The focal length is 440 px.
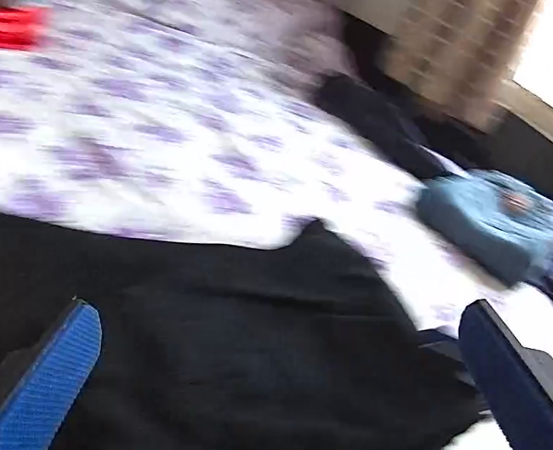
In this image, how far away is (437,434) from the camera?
0.241m

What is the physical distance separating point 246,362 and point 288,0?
89.9 centimetres

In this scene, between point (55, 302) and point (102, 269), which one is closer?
point (55, 302)

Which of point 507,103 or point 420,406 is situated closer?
point 420,406

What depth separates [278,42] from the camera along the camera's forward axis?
86.0cm

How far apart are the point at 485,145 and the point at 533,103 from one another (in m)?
0.214

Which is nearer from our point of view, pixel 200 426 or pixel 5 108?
pixel 200 426

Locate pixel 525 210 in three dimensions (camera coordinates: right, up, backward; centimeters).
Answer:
(36.0, 1.4, -56.3)

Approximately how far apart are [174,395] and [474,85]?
0.917m

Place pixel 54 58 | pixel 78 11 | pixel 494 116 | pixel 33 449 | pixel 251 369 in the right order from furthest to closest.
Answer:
pixel 494 116, pixel 78 11, pixel 54 58, pixel 251 369, pixel 33 449

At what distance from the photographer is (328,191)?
0.486 meters

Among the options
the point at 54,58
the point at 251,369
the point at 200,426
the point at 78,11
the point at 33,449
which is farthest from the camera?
the point at 78,11

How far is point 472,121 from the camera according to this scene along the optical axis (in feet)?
2.929

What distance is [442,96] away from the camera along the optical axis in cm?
87.3

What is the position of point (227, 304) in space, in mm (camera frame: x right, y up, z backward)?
(-29, -48, -261)

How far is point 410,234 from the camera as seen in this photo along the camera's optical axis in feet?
1.602

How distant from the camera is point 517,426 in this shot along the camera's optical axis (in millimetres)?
75

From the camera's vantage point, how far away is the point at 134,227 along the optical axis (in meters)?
0.291

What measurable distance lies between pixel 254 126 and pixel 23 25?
32.4 cm

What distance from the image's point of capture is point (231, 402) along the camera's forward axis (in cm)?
20.6

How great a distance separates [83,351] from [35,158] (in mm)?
252

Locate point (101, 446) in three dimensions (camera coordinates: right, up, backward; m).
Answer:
(-0.073, -0.095, -0.157)

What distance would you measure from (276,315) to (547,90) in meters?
1.045
